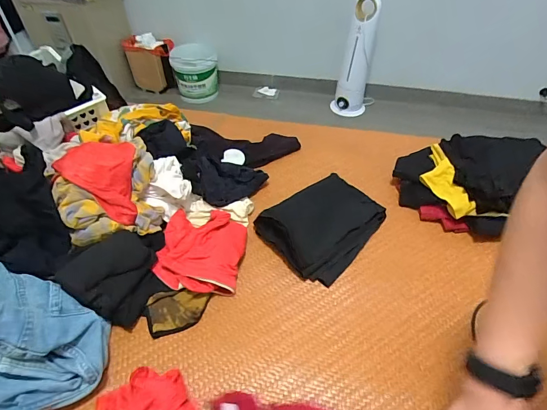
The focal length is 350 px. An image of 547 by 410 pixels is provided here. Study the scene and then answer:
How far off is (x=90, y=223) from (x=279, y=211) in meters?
0.351

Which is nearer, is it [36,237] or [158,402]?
[158,402]

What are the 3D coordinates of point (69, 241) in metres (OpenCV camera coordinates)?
(-0.372, 0.066, 0.639)

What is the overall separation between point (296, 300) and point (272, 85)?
1.781m

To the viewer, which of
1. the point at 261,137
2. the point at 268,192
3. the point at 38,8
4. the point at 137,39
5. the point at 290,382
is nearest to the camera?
the point at 290,382

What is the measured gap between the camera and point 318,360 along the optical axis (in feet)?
1.864

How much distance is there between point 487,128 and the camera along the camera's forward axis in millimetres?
2005

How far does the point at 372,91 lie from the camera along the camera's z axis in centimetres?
207.3

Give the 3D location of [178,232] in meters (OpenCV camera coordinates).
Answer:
(-0.188, 0.055, 0.696)

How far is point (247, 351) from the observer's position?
577mm

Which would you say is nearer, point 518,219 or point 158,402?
point 518,219

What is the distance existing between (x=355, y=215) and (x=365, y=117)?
1.491 m

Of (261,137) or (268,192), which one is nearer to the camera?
(268,192)

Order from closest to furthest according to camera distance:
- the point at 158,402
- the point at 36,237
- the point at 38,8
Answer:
the point at 158,402 → the point at 36,237 → the point at 38,8

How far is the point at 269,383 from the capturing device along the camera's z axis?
1.782 feet

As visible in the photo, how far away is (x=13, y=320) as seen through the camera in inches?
19.24

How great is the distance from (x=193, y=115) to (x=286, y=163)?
32.7cm

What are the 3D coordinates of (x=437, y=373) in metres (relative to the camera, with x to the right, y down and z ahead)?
(0.257, 0.263, 0.550)

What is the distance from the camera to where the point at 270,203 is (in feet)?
2.612

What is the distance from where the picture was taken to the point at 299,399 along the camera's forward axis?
0.530m

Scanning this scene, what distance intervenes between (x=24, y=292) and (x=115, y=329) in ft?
0.498

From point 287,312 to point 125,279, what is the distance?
28.9 centimetres

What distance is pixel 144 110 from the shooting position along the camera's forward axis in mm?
815
